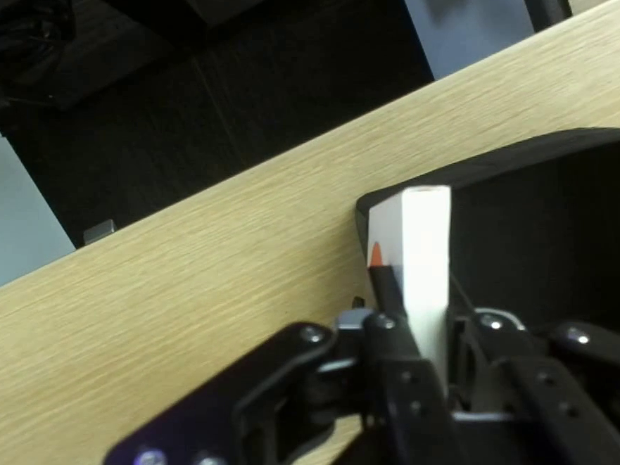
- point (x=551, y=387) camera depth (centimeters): 9.4
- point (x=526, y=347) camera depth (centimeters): 11.7
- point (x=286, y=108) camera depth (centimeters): 115.7
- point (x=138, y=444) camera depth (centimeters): 8.7
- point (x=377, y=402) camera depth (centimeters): 9.7
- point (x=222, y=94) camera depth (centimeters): 114.6
